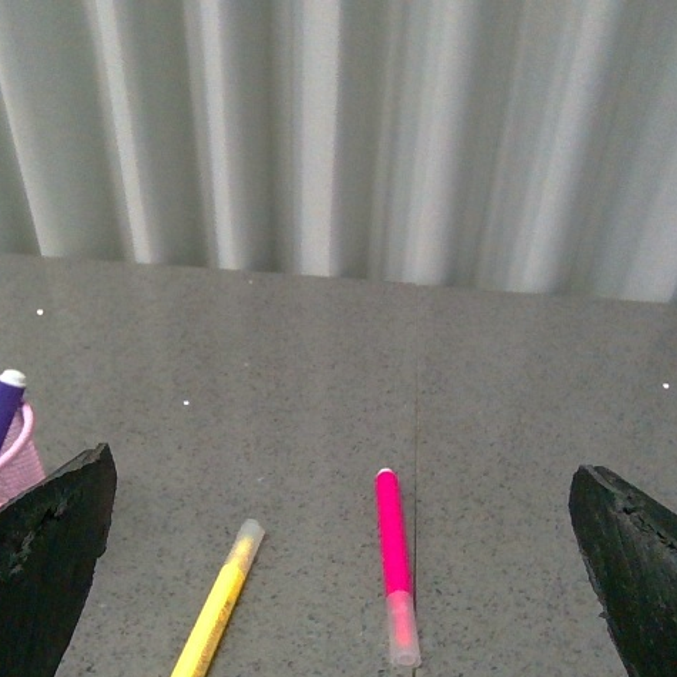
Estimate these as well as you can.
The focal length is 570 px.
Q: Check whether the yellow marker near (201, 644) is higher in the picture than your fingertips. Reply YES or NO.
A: NO.
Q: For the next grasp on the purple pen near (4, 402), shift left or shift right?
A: Left.
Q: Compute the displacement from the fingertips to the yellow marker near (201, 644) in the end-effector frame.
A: Left 5.8cm, down 20.7cm, forward 9.9cm.
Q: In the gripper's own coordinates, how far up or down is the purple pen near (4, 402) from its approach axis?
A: Down 10.4cm.
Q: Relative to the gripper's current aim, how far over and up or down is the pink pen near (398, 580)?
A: Right 4.9cm, down 20.9cm.
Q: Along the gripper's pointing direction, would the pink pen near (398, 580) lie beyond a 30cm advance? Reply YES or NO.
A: NO.
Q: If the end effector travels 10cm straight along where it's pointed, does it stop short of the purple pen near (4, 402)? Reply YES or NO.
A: YES.
